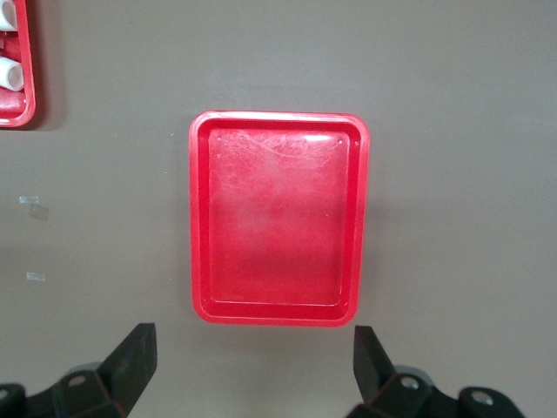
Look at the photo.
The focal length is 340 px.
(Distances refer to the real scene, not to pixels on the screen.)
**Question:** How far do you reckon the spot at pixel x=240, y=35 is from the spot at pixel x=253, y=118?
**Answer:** I'd say 0.126 m.

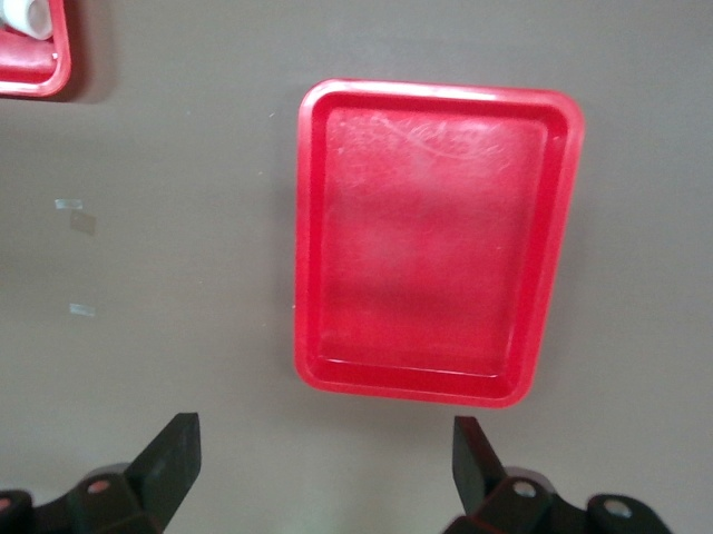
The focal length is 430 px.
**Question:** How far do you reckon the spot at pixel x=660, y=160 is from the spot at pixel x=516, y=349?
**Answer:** I'd say 0.236 m.

